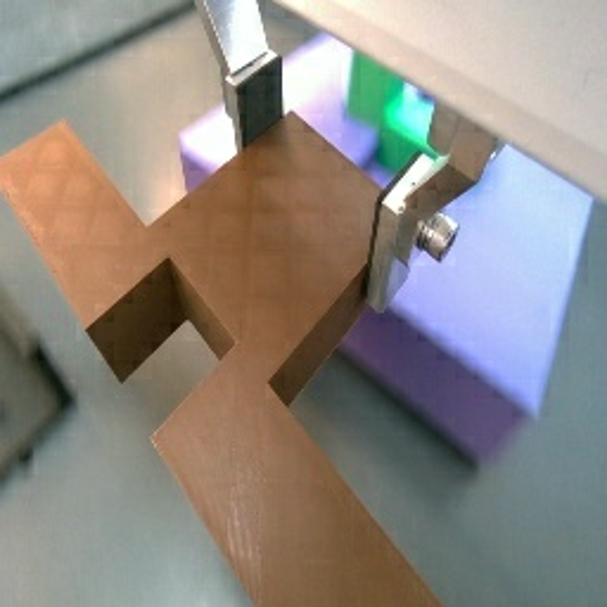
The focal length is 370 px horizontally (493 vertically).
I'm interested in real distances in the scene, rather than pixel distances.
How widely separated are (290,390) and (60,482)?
0.141 metres

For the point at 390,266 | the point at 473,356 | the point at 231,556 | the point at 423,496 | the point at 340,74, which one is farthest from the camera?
the point at 340,74

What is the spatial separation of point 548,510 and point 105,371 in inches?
9.98

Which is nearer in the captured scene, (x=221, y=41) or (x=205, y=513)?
(x=205, y=513)

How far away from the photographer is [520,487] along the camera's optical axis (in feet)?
0.653

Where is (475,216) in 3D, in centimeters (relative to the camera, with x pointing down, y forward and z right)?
(-3.9, 22.2, 10.8)

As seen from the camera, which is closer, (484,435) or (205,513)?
(205,513)

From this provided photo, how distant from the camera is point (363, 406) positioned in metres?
0.217

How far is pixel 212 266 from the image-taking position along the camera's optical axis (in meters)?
0.129

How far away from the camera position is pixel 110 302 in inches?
4.75

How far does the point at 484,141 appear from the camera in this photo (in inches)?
3.59

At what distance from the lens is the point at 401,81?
0.823 ft

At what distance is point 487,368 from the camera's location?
0.556 ft

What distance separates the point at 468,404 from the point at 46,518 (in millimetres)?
211

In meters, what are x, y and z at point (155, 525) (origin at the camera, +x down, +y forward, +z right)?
(0.082, 0.180, -0.069)

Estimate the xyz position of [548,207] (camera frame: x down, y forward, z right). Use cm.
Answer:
(-4.5, 23.1, 15.9)

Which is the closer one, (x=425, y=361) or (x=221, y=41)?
(x=221, y=41)

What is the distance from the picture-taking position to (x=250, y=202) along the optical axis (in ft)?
0.468

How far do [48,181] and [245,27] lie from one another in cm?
8.9

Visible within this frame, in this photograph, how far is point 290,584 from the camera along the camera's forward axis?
0.089 meters

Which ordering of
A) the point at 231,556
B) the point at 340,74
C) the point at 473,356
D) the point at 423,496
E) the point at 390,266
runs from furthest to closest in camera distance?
the point at 340,74
the point at 423,496
the point at 473,356
the point at 390,266
the point at 231,556

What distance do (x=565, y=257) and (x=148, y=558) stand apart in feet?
0.827

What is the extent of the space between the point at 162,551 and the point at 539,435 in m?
0.212
